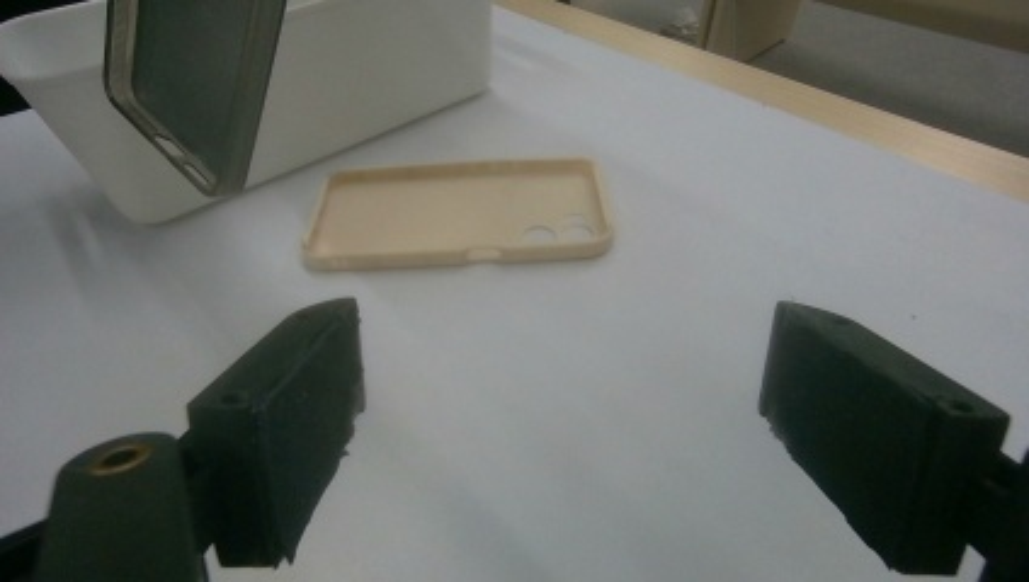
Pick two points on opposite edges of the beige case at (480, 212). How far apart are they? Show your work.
Real span ≈ 16.9 cm
Endpoints: (312, 222), (607, 206)
Span in the image = √((607 - 312)² + (222 - 206)²) = 295 px
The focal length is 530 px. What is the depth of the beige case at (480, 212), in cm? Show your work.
Distance from the camera = focal length × real span / span in the image = 530 × 16.9 / 295 = 30.4 cm
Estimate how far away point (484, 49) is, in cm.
37.7
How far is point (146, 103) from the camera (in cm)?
20.7
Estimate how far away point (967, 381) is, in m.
0.21
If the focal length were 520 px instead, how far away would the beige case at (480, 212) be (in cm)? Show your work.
Distance from the camera = focal length × real span / span in the image = 520 × 16.9 / 295 = 29.8 cm
